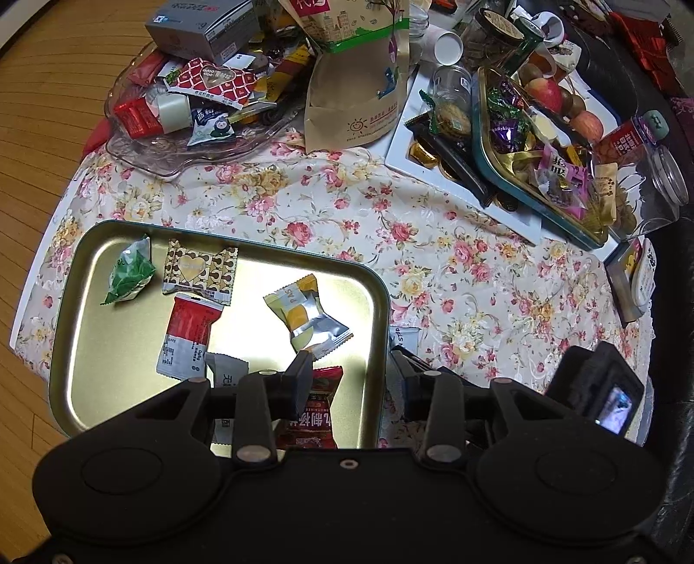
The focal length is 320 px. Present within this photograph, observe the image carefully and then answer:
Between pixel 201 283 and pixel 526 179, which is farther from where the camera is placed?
pixel 526 179

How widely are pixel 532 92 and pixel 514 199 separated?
0.758 ft

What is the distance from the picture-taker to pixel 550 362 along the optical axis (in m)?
0.35

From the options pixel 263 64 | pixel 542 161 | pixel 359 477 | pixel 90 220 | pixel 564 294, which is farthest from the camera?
pixel 564 294

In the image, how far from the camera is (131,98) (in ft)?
0.89

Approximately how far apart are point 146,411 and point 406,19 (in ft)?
1.31

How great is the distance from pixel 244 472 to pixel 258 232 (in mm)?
271

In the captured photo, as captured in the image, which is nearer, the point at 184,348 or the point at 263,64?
the point at 184,348

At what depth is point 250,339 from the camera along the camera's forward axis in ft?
0.91

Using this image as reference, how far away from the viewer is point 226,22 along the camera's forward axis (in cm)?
23.4

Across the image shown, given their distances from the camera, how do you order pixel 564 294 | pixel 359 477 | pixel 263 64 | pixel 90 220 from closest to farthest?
pixel 359 477 → pixel 90 220 → pixel 263 64 → pixel 564 294

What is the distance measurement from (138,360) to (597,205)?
2.056 ft

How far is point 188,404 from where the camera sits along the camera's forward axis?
77mm

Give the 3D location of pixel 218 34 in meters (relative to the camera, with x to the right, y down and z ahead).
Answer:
(-0.136, -0.255, 0.239)

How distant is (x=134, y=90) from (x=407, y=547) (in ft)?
1.51

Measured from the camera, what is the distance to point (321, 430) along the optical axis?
25.2cm

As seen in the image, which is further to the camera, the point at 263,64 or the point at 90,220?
the point at 263,64

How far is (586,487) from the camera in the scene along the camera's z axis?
40 millimetres

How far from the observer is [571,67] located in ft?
1.44

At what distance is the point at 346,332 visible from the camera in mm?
288

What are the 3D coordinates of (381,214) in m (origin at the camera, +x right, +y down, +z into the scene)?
(0.032, -0.073, 0.336)

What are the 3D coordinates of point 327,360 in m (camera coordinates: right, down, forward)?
(-0.021, 0.071, 0.290)

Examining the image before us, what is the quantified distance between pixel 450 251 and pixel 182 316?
0.923ft
